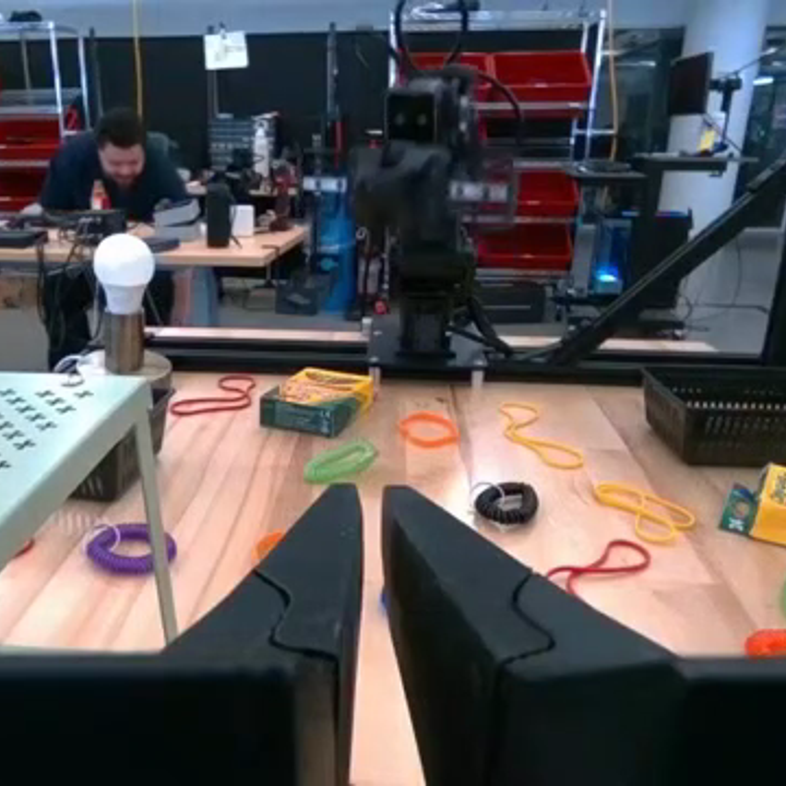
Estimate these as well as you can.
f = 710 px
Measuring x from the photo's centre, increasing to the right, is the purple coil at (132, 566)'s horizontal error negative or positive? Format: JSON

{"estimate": "negative"}

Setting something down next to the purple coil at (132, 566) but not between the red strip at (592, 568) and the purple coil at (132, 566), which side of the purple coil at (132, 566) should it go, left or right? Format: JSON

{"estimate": "left"}

